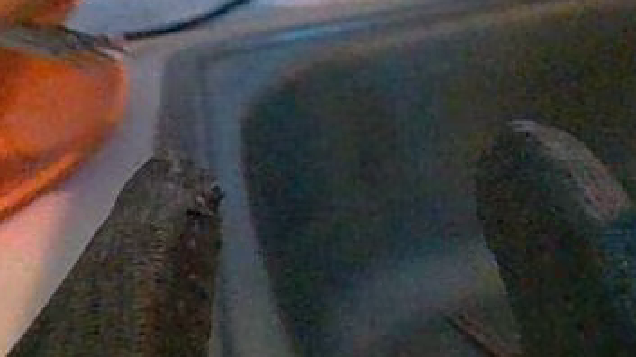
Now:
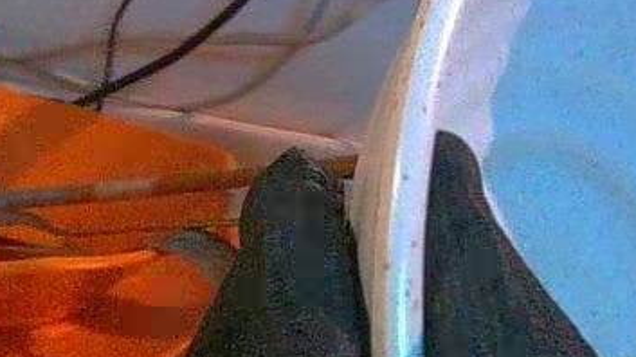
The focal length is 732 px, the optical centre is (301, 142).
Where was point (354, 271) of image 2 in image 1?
on the gripper
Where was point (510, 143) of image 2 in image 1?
out of view
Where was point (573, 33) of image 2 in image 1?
out of view
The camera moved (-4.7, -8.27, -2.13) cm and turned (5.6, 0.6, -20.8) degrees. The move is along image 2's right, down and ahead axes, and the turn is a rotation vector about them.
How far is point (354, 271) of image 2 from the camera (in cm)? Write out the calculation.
Match in image 1: it moves with the camera, so can't triangulate
Depth by eye ≈ 7.2 cm
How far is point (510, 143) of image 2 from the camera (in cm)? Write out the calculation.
Match in image 1: out of view, so can't triangulate
Depth by eye ≈ 14.1 cm
